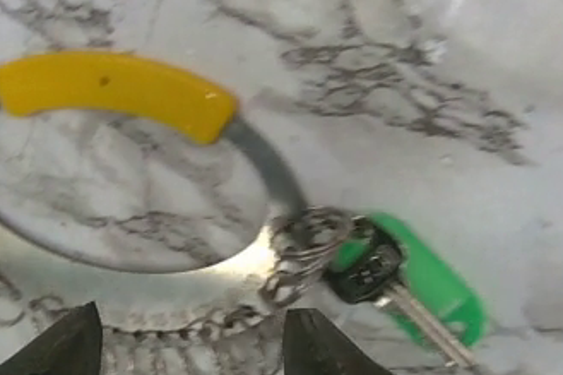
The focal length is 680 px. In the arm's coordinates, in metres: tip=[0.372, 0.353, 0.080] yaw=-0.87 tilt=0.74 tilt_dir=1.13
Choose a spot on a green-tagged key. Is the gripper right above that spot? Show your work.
Green-tagged key: at (384, 266)
Spot straight below the gripper: (267, 254)
Offset right in the image ≈ 0.036 m
Offset up in the image ≈ 0.001 m
Image right, in the arm's axes = (cos(yaw), sin(yaw)) = (cos(-0.87), sin(-0.87)) = (0.645, -0.764)
Image up, in the arm's axes = (-sin(yaw), cos(yaw)) = (0.764, 0.645)
Move = offset right × image right + offset up × image up = 0.036 × (0.645, -0.764) + 0.001 × (0.764, 0.645) = (0.024, -0.027) m
Goal = tip + move = (0.372, 0.353) + (0.024, -0.027) = (0.396, 0.326) m
Distance to move = √(0.024² + (-0.027)²) = 0.036 m
Lined up (within 0.02 m)? 0.036 ≥ 0.02, so no
